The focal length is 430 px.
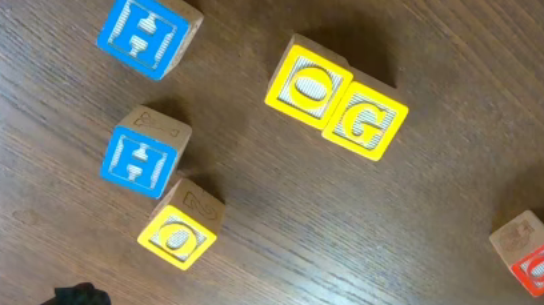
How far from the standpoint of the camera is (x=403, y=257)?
0.261 m

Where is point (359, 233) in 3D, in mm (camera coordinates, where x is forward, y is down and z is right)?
(257, 49, 53)

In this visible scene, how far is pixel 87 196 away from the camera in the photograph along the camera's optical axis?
25.9 centimetres

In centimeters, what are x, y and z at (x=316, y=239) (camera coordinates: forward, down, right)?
(26.0, 5.2, 2.7)

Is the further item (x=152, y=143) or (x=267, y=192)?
(x=267, y=192)

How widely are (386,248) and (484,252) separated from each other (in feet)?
0.206

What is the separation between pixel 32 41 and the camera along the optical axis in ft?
0.740

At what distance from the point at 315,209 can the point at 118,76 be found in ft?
0.419

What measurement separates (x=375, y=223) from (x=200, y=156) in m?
0.108

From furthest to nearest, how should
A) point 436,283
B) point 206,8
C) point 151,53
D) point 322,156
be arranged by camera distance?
point 436,283
point 322,156
point 206,8
point 151,53

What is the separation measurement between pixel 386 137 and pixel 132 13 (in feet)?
0.401

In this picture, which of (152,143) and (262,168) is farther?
(262,168)

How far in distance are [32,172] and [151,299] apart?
0.342ft

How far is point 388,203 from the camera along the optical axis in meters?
0.247

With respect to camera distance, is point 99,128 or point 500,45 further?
point 99,128

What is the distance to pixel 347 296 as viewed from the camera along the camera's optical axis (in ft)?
0.904

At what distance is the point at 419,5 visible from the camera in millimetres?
203

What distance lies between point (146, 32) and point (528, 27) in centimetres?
18.1

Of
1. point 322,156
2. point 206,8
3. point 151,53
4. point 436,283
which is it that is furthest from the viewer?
point 436,283

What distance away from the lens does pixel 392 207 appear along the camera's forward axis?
9.77 inches

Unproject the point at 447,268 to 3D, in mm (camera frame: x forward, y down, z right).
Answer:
(263, 73, 111)

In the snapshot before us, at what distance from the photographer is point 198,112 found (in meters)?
0.234

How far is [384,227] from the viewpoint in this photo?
253mm
